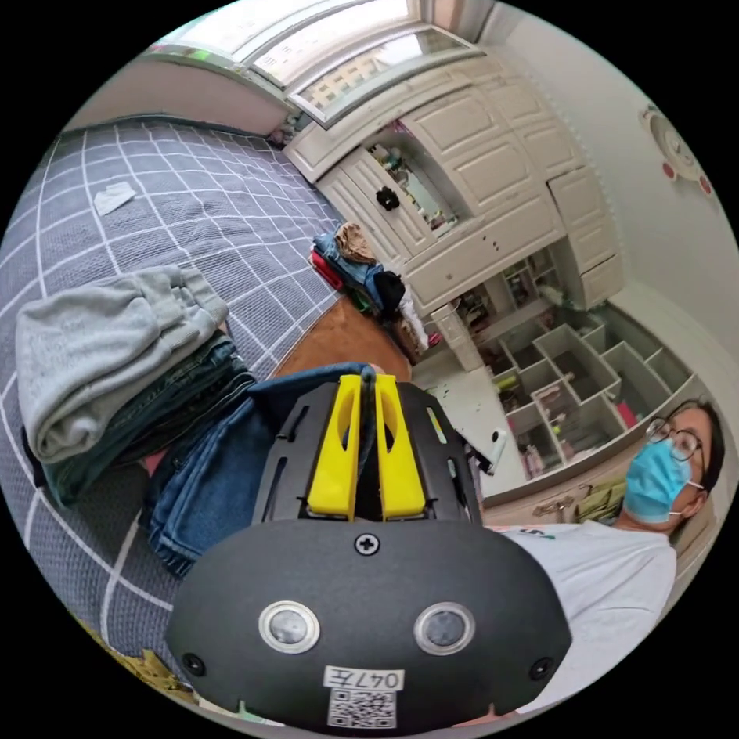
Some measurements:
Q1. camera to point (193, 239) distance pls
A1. 57 cm, roughly.

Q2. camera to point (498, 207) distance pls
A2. 179 cm, roughly.

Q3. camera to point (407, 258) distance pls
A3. 232 cm, roughly.

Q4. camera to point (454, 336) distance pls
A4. 271 cm, roughly.

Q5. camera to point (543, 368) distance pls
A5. 242 cm, roughly.

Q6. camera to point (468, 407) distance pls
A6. 268 cm, roughly.

